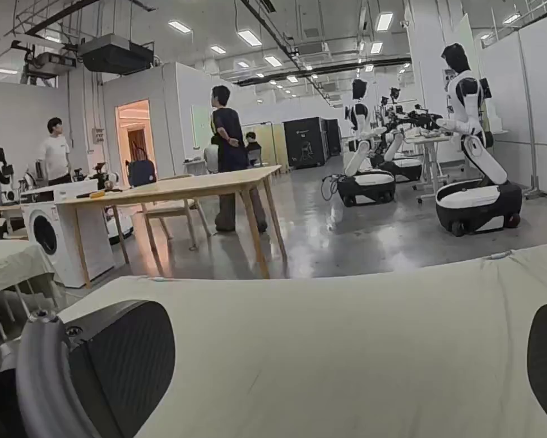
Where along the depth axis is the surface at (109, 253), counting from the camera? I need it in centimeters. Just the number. 287
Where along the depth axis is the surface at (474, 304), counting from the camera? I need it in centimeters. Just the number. 69
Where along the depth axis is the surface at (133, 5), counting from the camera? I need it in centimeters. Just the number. 649
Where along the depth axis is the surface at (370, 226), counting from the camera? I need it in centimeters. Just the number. 299
